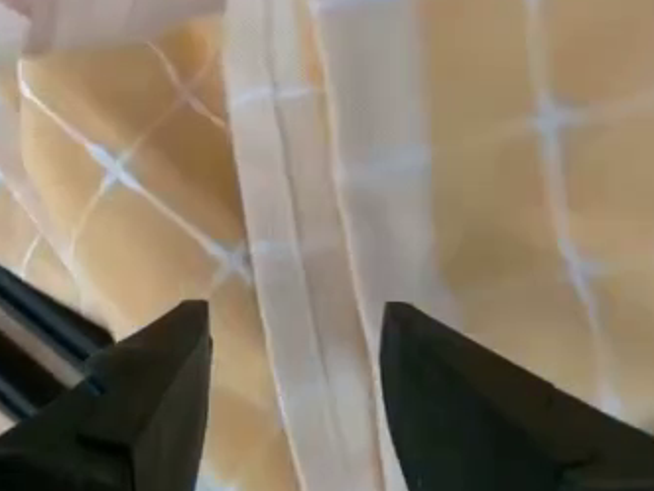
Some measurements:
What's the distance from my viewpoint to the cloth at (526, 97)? Somewhere near 6.2 inches.
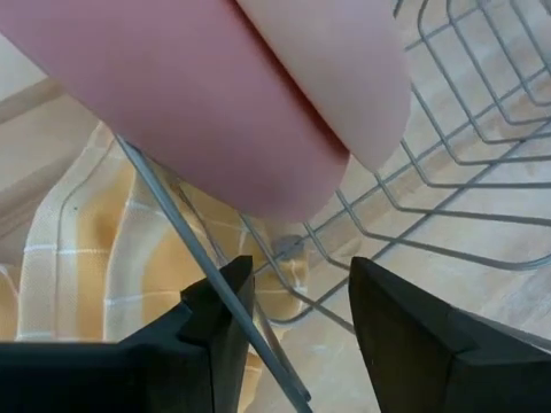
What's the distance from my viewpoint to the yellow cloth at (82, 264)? Somewhere near 6.2 inches.
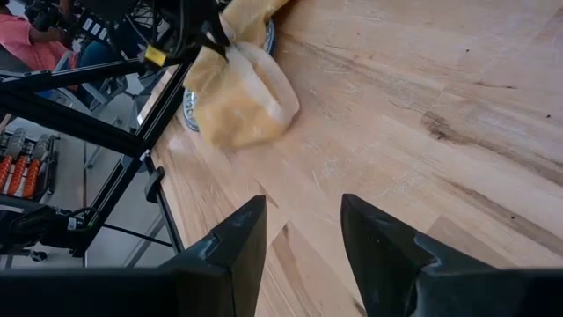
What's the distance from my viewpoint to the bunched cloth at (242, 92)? Somewhere near 13.1 inches.
